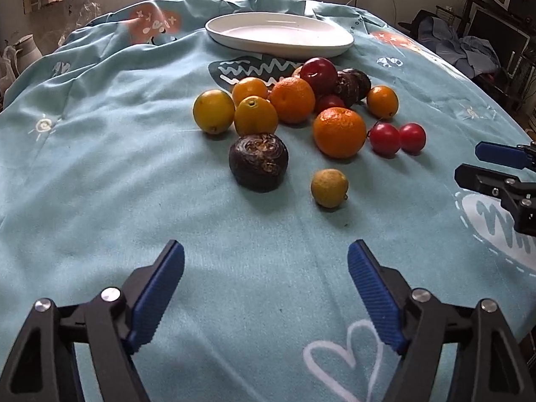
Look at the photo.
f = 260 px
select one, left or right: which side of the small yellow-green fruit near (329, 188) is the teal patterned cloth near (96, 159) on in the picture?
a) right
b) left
b
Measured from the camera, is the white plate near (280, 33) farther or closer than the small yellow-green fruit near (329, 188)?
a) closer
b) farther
b
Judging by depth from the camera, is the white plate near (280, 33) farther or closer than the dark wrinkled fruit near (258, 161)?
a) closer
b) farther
b
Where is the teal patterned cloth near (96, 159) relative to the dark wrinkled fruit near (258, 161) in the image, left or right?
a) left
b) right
a
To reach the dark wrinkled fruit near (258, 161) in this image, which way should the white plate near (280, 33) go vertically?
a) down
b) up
a
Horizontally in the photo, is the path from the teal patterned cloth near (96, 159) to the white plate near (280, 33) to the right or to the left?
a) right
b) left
a
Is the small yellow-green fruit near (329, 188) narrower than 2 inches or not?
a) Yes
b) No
a
